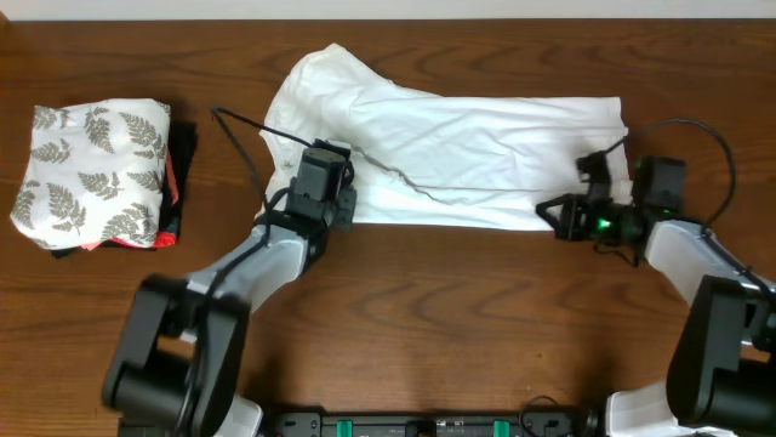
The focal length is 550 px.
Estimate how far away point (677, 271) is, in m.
0.58
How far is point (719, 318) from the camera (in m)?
0.46
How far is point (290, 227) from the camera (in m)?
0.65
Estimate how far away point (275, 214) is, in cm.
67.8
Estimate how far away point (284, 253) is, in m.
0.60
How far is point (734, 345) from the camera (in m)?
0.45
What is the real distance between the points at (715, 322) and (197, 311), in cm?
44.0
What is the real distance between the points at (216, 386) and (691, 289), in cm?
45.0
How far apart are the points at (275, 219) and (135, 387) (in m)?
0.26
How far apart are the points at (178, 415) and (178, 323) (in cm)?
8.4
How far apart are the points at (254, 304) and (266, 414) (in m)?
0.23
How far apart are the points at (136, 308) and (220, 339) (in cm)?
7.6
